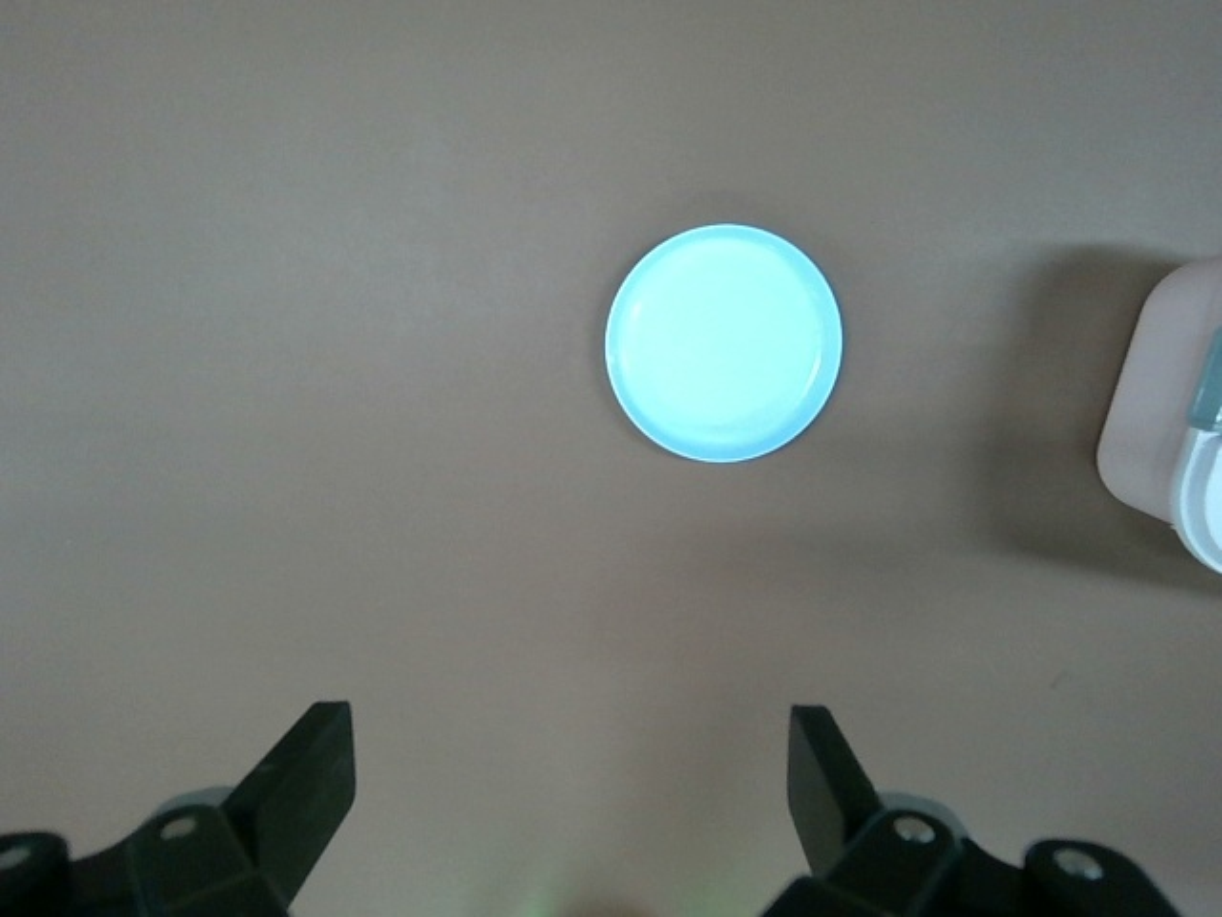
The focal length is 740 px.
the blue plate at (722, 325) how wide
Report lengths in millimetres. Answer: Around 185mm, I'd say.
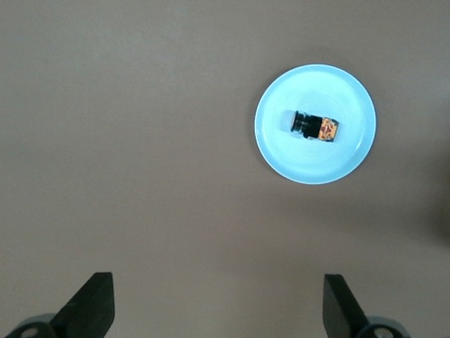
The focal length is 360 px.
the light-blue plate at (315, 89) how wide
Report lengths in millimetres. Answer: Around 186mm, I'd say.
